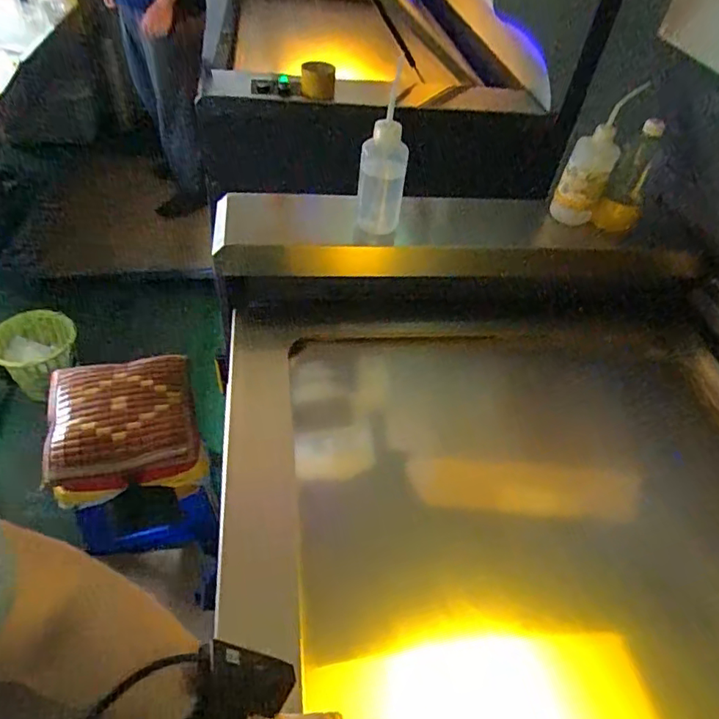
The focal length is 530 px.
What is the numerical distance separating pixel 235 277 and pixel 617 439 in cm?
80.2

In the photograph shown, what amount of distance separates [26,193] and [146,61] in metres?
0.605

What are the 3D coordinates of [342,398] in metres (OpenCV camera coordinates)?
(-0.032, 0.077, 1.044)

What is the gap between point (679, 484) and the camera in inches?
34.53

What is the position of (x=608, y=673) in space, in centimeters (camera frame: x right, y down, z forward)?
(36.8, 46.4, 78.5)

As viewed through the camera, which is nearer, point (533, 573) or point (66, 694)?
point (66, 694)

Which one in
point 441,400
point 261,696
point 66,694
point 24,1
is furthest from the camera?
point 24,1

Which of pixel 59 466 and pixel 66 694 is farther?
pixel 59 466

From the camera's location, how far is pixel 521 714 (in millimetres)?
741

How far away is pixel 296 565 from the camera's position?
1001 millimetres

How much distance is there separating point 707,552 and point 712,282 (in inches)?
18.94

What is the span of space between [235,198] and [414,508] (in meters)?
0.666

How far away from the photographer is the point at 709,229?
0.957 m

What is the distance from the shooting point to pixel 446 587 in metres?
0.970

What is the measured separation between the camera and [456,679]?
754mm

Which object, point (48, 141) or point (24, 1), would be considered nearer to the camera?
point (48, 141)

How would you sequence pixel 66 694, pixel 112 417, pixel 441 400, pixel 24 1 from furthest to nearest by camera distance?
pixel 24 1 > pixel 112 417 > pixel 441 400 > pixel 66 694

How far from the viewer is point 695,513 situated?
0.860 m

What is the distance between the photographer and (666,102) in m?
0.866

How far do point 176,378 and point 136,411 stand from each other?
12.8cm

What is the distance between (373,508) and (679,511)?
1.681ft

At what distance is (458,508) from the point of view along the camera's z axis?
0.978 metres

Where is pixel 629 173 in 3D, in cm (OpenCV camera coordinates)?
(47.9, -33.0, 94.3)
